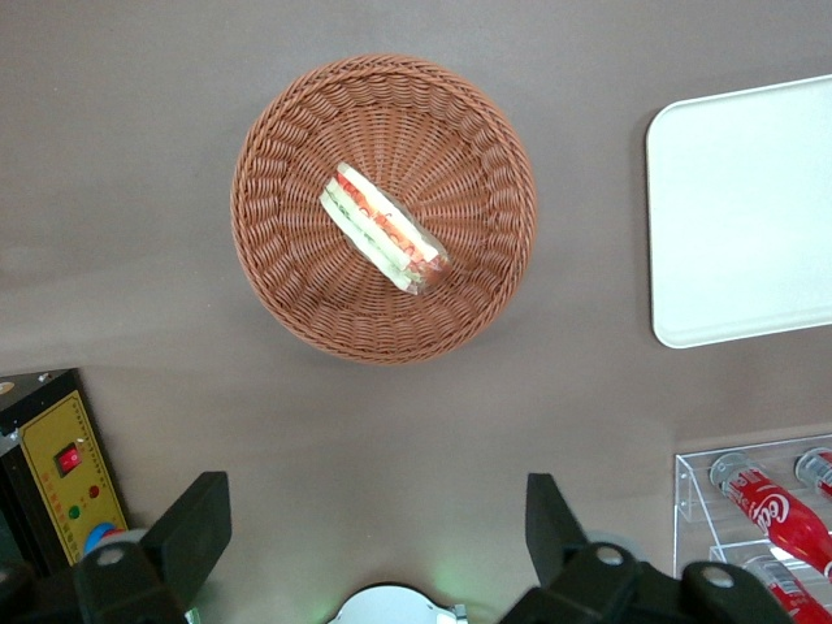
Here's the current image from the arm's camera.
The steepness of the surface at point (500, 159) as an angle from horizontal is 67°.
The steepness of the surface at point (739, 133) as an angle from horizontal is 0°.
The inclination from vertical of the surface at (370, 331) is 34°.
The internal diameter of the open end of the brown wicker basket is 27.4 cm.
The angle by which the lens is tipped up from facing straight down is 16°.
